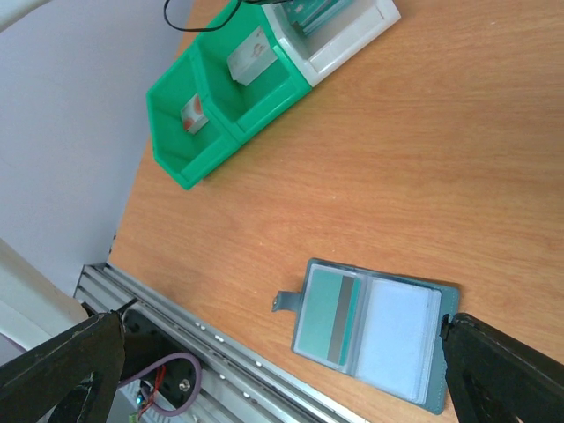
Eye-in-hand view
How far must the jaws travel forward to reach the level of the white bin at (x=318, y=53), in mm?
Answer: 367 mm or so.
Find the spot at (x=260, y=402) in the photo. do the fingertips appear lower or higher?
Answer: In the photo, the fingertips appear higher than the spot at (x=260, y=402).
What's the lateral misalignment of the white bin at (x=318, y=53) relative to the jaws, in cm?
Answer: 4.1 cm right or so.
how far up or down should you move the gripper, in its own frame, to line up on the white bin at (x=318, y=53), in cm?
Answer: It's 6.0 cm up in the gripper's frame.
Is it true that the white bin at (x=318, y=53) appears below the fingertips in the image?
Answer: No.
